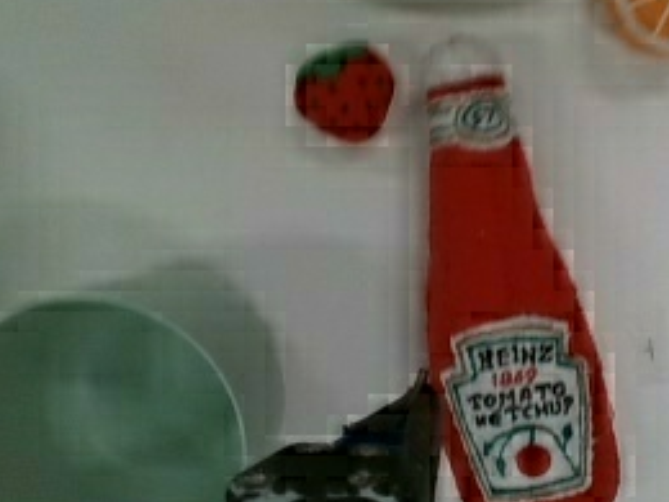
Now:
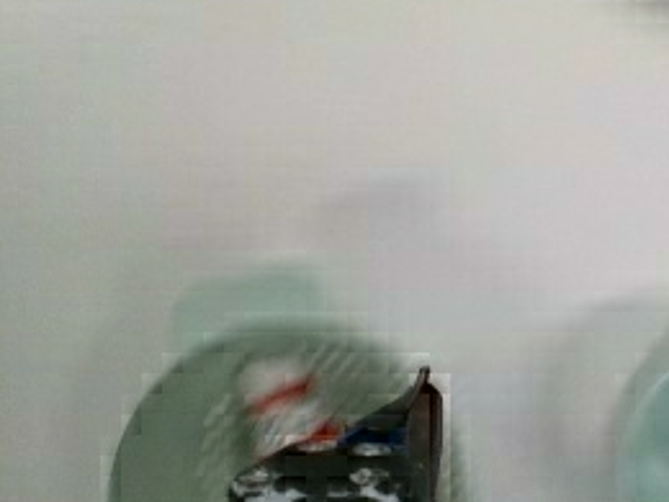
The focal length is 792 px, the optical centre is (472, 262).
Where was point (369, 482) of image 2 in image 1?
on the gripper
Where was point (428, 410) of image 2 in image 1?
on the gripper
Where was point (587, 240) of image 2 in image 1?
out of view
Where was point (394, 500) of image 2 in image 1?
on the gripper
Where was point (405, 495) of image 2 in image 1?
on the gripper
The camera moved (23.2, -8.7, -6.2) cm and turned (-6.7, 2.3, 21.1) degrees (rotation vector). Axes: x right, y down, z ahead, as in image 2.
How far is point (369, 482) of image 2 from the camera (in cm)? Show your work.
Same point in image 1: it moves with the camera, so can't triangulate
Depth ≈ 11.1 cm
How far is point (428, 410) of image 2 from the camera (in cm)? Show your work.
Same point in image 1: it moves with the camera, so can't triangulate
Depth ≈ 14.3 cm
